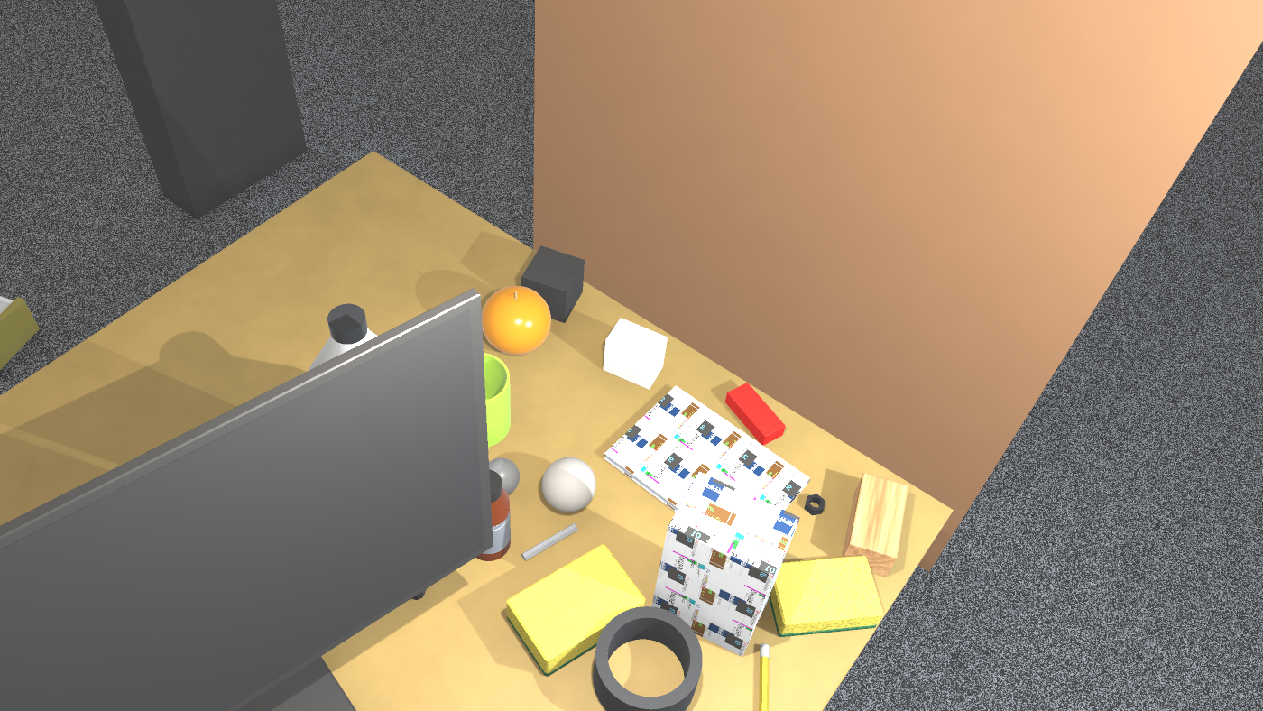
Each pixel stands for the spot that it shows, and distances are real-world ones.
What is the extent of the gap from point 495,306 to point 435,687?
42.2 cm

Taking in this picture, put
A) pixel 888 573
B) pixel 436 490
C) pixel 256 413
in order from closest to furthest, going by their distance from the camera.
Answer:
pixel 256 413, pixel 436 490, pixel 888 573

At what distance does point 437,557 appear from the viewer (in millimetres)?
882

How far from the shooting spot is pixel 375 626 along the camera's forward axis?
3.314 feet

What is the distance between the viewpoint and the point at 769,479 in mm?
1139

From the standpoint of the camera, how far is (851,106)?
4.417 feet

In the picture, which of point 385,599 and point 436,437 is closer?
point 436,437

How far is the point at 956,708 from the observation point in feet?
5.54

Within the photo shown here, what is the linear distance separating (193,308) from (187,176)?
1.04 m

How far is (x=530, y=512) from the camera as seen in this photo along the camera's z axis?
110.2 cm

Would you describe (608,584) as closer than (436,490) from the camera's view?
No

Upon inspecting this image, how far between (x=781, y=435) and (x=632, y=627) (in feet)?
1.00

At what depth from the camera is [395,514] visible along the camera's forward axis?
79.3 centimetres

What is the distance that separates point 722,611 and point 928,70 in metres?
0.69

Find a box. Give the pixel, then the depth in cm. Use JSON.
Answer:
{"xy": [722, 560], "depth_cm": 91.0}

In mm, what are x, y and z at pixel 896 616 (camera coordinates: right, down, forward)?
(449, 443, 1782)

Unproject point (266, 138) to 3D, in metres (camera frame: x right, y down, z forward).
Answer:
(-0.792, -0.471, 2.280)

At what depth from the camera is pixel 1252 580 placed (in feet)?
6.17
